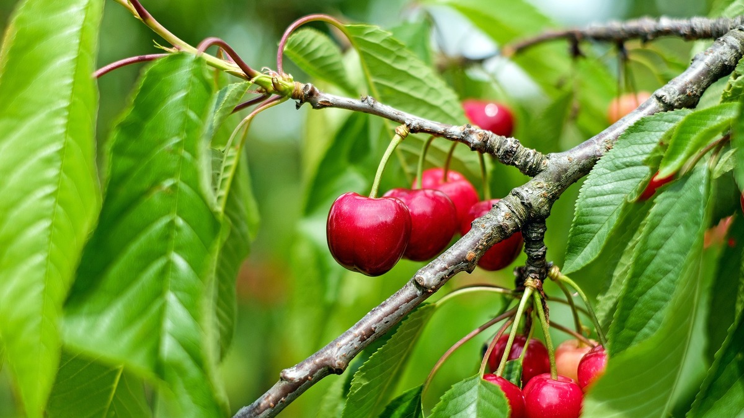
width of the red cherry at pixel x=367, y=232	2.3 centimetres.
